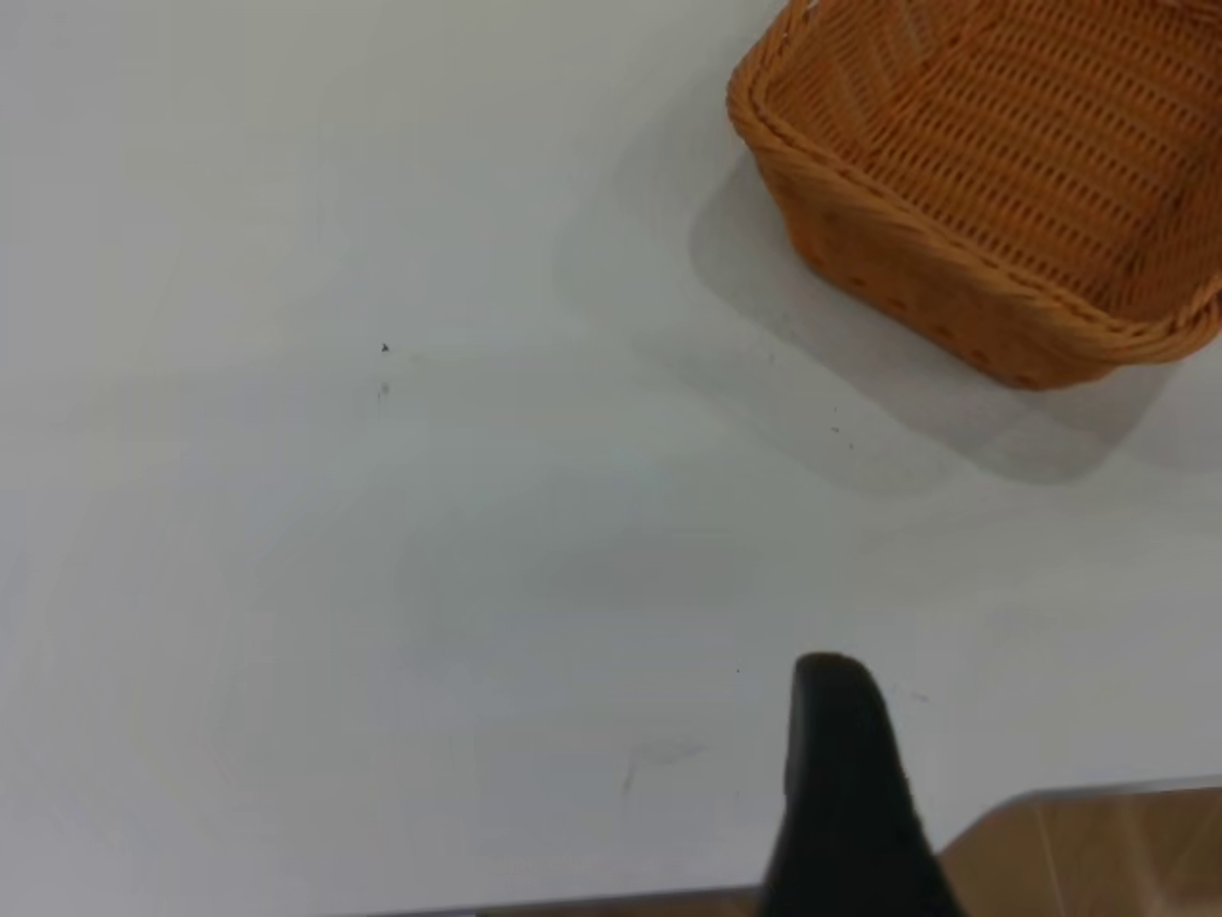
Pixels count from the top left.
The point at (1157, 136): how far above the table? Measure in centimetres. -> 1.7
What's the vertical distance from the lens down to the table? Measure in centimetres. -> 41.9
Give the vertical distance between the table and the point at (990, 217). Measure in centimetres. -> 1.6
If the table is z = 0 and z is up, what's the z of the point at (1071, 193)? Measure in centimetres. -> 1.7
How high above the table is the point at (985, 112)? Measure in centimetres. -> 1.7
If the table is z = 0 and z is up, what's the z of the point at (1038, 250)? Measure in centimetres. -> 1.6
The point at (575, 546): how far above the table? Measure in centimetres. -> 0.0
